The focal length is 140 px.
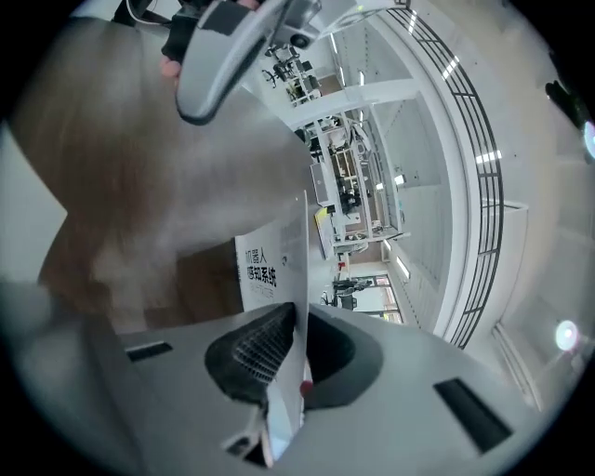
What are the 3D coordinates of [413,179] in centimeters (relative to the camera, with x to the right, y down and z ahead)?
(273.1, -130.1, 261.9)

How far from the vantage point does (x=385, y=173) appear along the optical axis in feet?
6.091

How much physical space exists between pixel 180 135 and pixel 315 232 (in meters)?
0.606

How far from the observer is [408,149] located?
7.866 ft

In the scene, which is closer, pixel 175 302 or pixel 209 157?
pixel 175 302

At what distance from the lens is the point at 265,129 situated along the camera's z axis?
1.231 ft

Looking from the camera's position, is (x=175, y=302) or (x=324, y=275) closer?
(x=175, y=302)

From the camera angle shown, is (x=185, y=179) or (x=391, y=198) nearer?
(x=185, y=179)

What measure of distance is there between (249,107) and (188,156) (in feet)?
0.960

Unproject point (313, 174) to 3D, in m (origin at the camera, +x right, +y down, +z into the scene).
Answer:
(0.098, -0.356, 0.779)

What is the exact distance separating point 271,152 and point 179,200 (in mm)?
331

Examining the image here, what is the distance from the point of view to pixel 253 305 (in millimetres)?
175

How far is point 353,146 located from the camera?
1602mm

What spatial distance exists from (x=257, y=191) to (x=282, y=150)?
268mm

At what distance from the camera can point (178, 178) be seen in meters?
0.147

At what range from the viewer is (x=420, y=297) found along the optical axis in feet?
9.448

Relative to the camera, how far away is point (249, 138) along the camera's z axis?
300 millimetres
